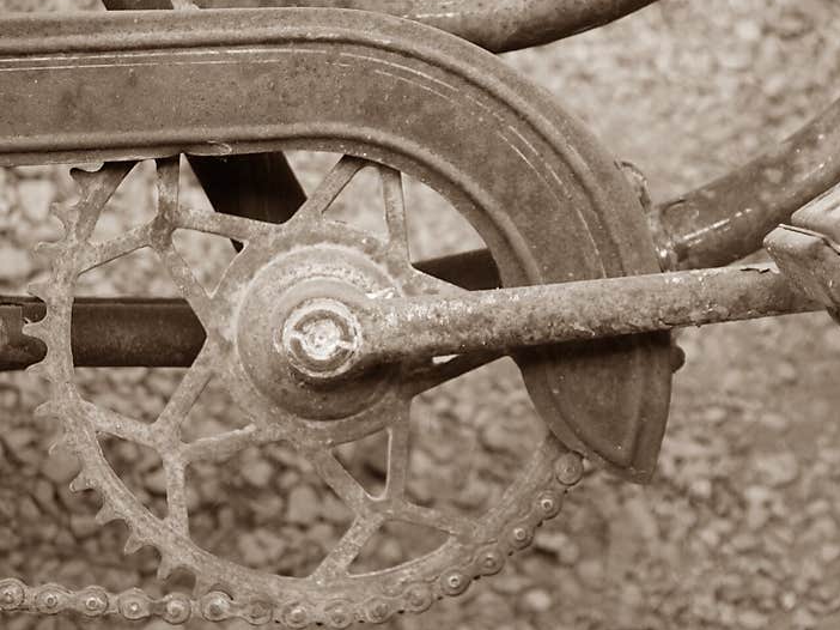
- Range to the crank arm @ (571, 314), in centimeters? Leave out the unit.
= 70.1
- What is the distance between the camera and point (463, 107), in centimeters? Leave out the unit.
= 71.1
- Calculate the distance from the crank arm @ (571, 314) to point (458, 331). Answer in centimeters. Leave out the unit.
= 3.2
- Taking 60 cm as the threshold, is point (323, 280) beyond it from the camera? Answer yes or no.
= yes
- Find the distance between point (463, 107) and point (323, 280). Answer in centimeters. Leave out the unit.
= 6.4
